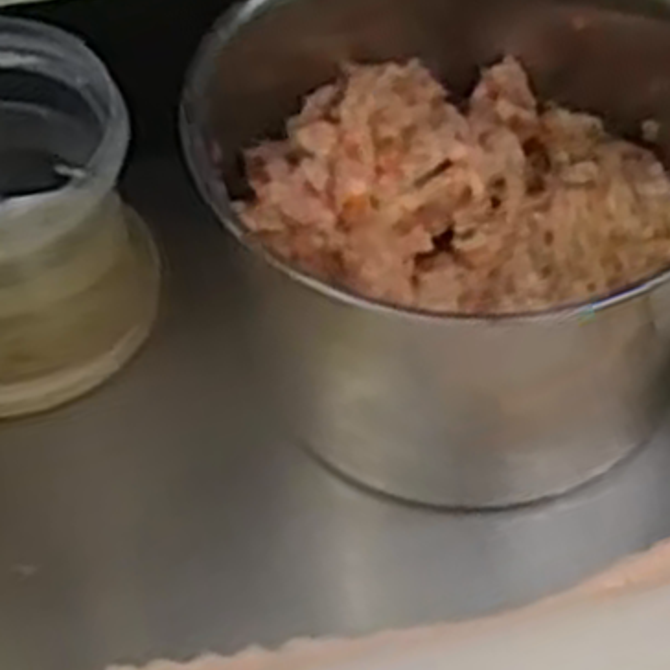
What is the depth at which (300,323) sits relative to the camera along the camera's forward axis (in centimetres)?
47.2

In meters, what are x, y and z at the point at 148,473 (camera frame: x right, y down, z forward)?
(-0.071, 0.053, 0.569)

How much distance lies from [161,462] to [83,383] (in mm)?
51

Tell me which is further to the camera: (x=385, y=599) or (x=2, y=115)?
(x=385, y=599)

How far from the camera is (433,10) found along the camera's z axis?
53.8cm

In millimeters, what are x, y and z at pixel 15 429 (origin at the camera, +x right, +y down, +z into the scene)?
(-118, 35, 556)

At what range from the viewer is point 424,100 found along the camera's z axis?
0.474 m

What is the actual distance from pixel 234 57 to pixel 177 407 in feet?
0.435

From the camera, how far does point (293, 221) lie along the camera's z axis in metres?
0.473

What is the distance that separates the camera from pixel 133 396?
563 mm

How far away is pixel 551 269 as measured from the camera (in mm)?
498

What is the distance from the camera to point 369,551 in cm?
58.5

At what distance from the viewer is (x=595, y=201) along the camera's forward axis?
0.509m

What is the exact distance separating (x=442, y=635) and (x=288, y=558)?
0.416 feet

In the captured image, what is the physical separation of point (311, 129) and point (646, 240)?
12.3 centimetres

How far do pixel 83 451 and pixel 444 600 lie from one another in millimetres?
156

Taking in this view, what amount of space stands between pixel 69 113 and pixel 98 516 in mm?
152

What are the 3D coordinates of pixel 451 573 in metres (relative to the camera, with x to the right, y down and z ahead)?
(0.047, 0.097, 0.595)

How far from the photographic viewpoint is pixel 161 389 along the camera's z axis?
1.852ft
